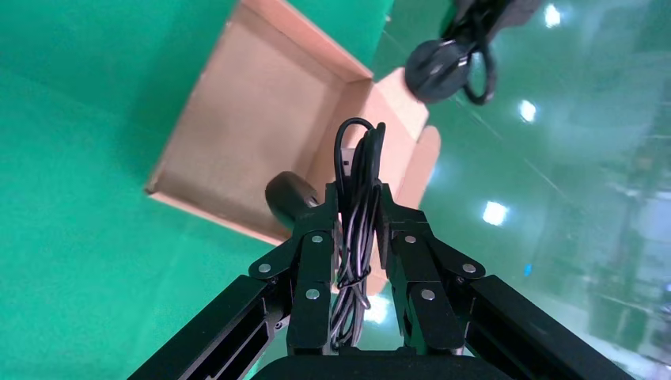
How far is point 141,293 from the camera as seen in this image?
34.5 cm

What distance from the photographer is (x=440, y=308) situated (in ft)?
0.270

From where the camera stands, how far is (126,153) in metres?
0.323

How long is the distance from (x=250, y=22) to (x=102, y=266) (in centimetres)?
29.6

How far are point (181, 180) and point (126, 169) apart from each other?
0.052 meters

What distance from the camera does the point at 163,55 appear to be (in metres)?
0.331

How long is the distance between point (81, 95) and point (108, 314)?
205 mm

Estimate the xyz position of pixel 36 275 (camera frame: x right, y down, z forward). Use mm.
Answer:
(-260, 70, 296)

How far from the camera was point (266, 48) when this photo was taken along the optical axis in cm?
39.9

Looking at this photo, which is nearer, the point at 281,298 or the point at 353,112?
the point at 281,298

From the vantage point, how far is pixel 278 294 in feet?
0.328

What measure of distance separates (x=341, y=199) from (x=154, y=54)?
0.936 ft

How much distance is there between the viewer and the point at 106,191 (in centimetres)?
31.8

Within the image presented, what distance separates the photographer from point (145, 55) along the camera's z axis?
1.055 feet

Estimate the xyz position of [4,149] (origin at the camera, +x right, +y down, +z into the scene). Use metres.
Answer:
(-0.267, -0.036, 0.274)

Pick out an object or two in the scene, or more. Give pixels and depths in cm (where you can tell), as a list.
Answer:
- box [261,119]: 40.7 cm
- plug [435,67]

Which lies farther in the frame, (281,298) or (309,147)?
(309,147)

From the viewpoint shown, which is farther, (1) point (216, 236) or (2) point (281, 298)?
(1) point (216, 236)
